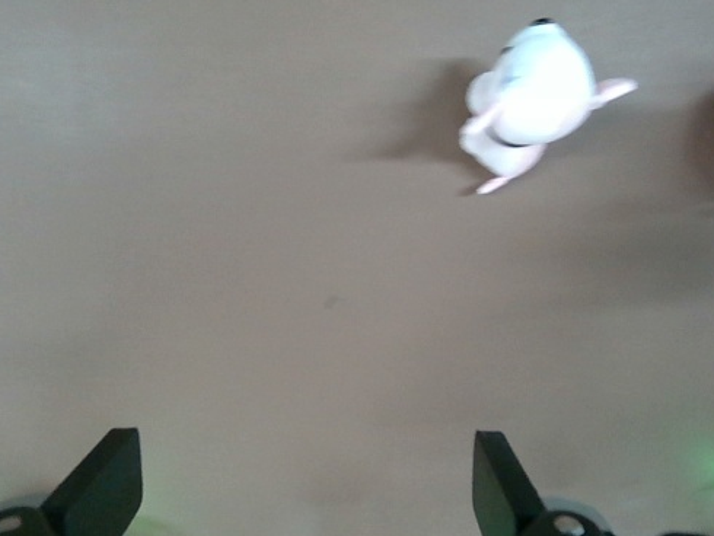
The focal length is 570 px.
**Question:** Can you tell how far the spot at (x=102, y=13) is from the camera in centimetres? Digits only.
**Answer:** 60.3

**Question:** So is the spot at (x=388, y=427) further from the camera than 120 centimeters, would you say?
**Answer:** nope

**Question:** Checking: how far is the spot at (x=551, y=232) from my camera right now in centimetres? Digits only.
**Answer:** 70.9

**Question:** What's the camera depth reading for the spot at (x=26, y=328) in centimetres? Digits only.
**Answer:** 67.2

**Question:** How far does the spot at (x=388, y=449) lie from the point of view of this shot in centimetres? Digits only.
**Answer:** 75.3

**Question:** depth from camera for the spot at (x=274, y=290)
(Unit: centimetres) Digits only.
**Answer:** 69.1

